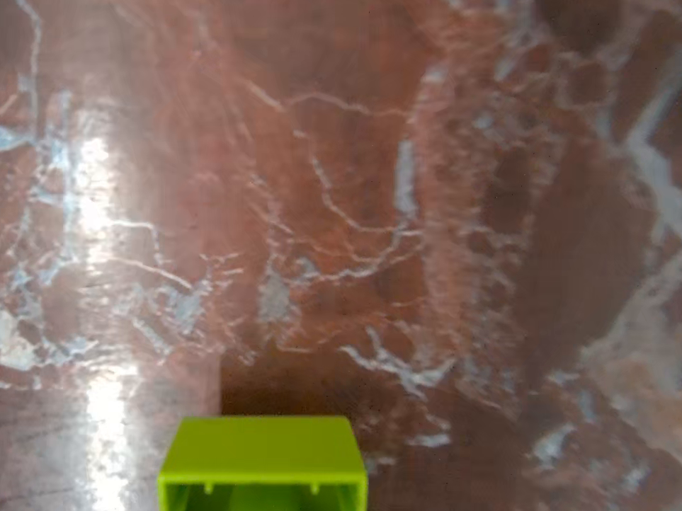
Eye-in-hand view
From the surface at (607, 215) to the surface at (77, 253) it is 10.4 centimeters.
From the look of it, the surface at (647, 410) is 10.7 centimeters from the camera.
Along the camera's viewing axis, the surface at (77, 253) is 9.0 centimeters out.
The scene depth at the surface at (607, 215) is 10.0 centimeters.
Measured from the camera, the surface at (59, 63) is 8.4 centimeters away.
In the real scene, the surface at (59, 63) and the surface at (362, 24) are separated by 5.7 centimeters, point to point.
The distance between the lens and the surface at (10, 69) is 8.3 centimeters.
The 3D distance between the surface at (647, 410) and the surface at (10, 69) comes to 14.2 centimeters.
